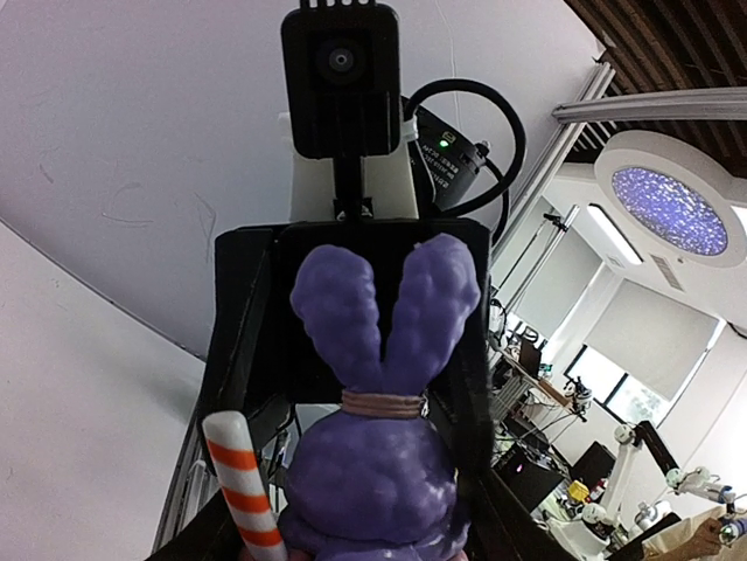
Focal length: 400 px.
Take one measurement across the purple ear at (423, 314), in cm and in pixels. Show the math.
Real span ≈ 1.5 cm
Edges: (395, 308), (464, 325)
Apparent span = √((464 - 395)² + (325 - 308)²) = 71 px
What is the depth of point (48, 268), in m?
0.51
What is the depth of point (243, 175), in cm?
61.1
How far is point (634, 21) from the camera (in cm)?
139.6
